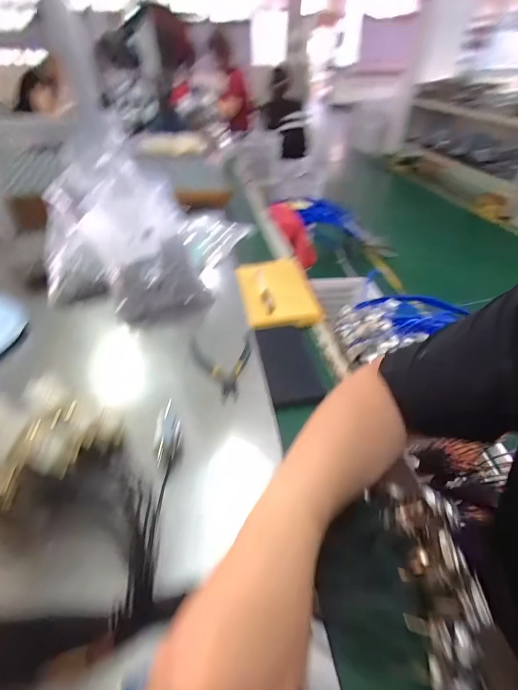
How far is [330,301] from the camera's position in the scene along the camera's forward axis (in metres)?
1.755

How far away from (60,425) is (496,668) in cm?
40.9

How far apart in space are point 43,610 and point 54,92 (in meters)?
0.851

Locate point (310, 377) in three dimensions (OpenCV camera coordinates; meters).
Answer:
(0.095, 0.059, 0.638)

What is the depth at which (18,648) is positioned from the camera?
0.241m

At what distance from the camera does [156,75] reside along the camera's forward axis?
1.836 m

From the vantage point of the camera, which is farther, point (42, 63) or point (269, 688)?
point (42, 63)

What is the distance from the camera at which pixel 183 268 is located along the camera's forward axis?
1.851ft

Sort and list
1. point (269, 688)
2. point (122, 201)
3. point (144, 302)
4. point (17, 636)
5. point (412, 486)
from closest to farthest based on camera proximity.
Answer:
point (269, 688) → point (17, 636) → point (412, 486) → point (144, 302) → point (122, 201)

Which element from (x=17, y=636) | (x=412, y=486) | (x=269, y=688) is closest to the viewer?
(x=269, y=688)

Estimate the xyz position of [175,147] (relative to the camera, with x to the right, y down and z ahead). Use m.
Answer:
(-0.409, -0.970, 1.695)

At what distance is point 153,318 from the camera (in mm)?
597

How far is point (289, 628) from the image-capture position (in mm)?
194

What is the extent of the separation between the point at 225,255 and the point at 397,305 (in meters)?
0.711

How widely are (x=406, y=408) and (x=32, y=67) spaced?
87.1 cm

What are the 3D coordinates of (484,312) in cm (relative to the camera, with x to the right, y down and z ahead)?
(18.6, -2.7, 28.6)

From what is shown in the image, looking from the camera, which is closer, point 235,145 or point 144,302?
point 144,302

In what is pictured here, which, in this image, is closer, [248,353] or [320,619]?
[320,619]

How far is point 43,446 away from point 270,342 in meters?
0.402

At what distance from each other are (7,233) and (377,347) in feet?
3.344

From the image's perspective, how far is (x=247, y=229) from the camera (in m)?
0.852

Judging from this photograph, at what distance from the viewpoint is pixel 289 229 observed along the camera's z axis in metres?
2.135

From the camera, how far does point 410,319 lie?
3.785ft
